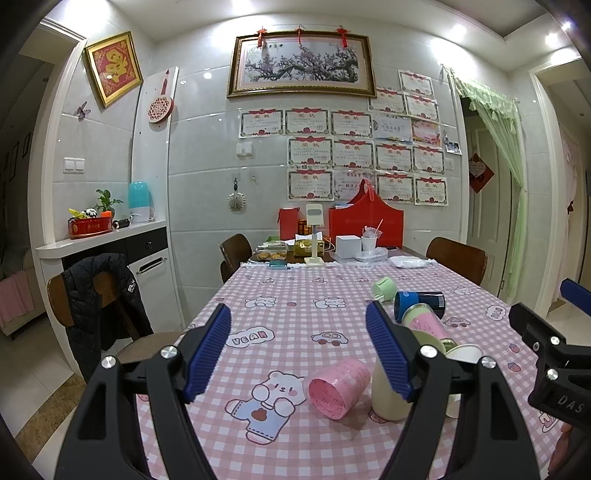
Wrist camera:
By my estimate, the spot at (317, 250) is 98 centimetres from the camera.
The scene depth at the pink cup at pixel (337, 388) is 22 centimetres.
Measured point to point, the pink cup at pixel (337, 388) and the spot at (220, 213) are 133 centimetres apart.
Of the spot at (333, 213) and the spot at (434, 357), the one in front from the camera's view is the spot at (434, 357).
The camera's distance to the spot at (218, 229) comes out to 140 centimetres.
